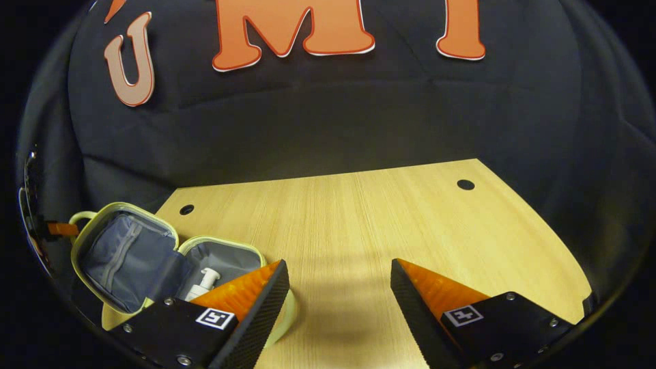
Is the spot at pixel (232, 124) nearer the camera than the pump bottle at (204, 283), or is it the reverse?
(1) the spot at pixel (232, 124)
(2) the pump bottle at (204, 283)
(2)
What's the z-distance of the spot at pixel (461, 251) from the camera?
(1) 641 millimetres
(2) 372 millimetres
(2)
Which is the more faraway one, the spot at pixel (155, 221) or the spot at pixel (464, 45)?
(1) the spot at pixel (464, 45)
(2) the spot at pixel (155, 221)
(2)
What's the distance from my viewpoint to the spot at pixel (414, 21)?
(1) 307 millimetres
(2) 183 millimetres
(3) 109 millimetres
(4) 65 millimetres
(1)
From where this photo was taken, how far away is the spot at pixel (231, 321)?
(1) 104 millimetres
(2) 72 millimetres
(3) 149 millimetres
(2)
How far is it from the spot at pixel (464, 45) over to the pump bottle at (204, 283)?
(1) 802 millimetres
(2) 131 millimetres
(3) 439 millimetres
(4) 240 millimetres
(1)
